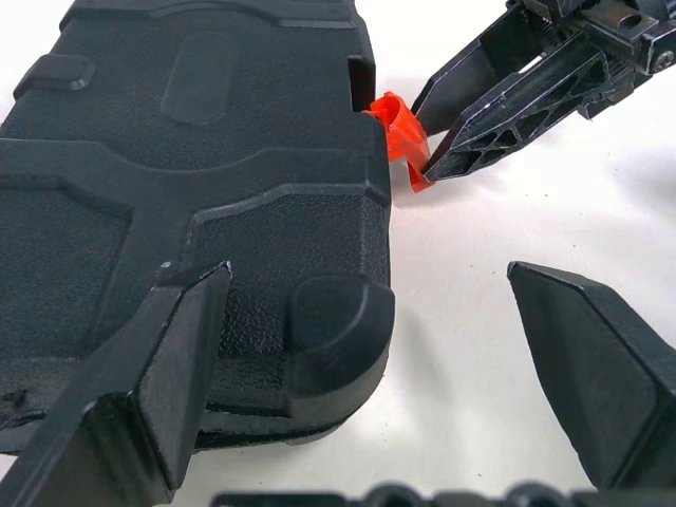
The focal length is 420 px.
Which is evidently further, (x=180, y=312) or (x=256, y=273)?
(x=256, y=273)

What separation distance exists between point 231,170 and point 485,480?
130 mm

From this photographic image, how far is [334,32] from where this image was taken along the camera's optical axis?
6.98 inches

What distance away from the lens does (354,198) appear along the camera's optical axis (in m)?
0.13

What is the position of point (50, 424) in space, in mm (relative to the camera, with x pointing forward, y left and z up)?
(55, 38, -23)

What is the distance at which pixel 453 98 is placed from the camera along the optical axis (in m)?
0.19

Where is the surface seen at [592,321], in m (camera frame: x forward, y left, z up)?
(0.073, -0.045, -0.012)

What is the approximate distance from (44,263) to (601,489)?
132 mm

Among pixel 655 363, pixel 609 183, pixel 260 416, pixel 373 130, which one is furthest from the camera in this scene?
pixel 609 183

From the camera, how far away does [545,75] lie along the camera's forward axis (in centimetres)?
14.4

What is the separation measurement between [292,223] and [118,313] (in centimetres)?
5.0

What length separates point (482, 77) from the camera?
0.608ft

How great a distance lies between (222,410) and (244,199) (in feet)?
0.19

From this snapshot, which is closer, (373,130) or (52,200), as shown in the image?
(52,200)

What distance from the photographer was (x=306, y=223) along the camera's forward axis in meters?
0.12

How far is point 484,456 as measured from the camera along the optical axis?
0.14 meters

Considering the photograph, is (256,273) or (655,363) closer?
(655,363)

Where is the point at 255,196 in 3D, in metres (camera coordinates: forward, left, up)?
(0.123, 0.024, 0.018)

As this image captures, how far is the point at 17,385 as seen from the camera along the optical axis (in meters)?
0.10

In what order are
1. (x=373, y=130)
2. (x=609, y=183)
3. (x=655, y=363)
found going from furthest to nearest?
(x=609, y=183) → (x=373, y=130) → (x=655, y=363)

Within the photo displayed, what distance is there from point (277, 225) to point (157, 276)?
34 millimetres

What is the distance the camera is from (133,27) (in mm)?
172

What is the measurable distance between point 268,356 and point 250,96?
0.10 metres
